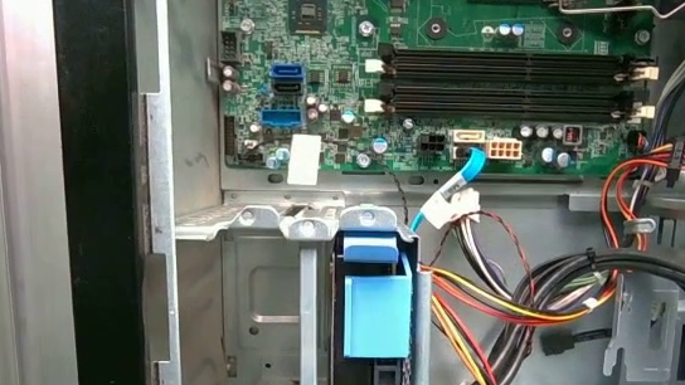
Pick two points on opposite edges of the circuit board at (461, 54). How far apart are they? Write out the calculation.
True size ≈ 23.8 cm
Endpoints: (222, 54), (647, 54)
Apparent size = 647 - 222 = 425 px
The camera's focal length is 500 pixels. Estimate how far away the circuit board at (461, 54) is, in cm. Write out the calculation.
Distance from the camera = focal length · true size / apparent size = 500 · 23.8 / 425 = 28.0 cm
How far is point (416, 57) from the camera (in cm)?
27.2
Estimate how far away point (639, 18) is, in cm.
27.6
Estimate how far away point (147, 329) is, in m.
0.139
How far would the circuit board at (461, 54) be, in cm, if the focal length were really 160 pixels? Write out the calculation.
Distance from the camera = focal length · true size / apparent size = 160 · 23.8 / 425 = 9.0 cm
